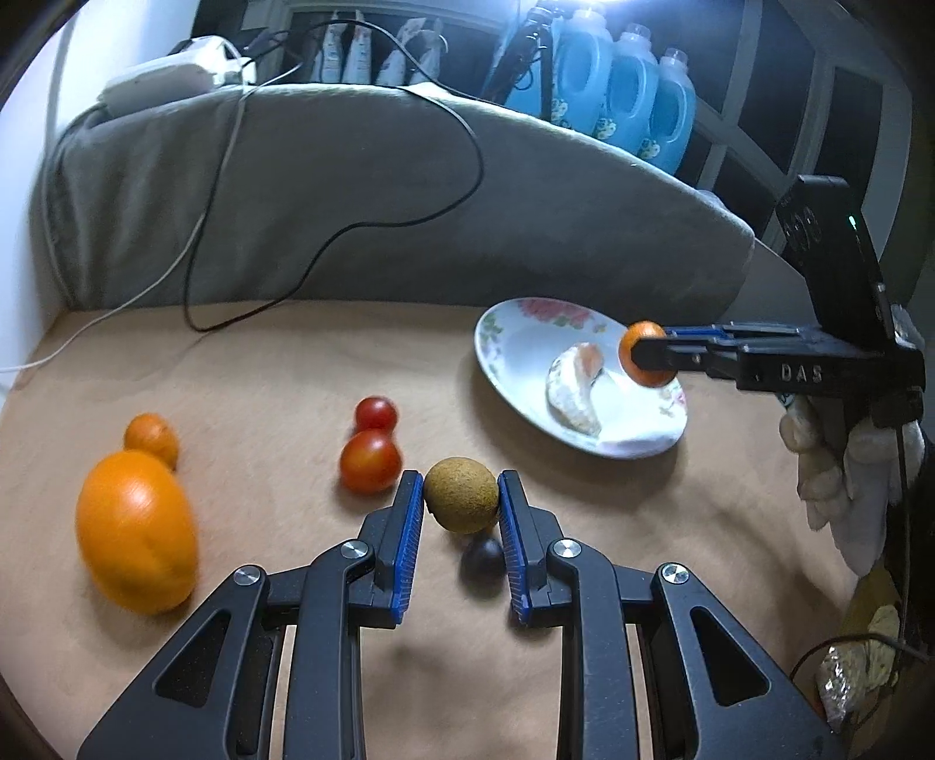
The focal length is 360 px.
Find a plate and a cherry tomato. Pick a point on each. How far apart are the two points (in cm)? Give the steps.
Plate: at (520, 336), depth ≈ 29.2 cm
Cherry tomato: at (371, 463), depth ≈ 16.7 cm
Gap in the image plane ≈ 12.2 cm
Depth gap = 29.2 - 16.7 = 12.5 cm
Total distance = √(gap in the image plane² + depth gap²) = √(12.2² + 12.5²) = 17.5 cm
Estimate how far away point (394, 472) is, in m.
0.174
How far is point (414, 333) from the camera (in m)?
0.289
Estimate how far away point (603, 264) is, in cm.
33.8
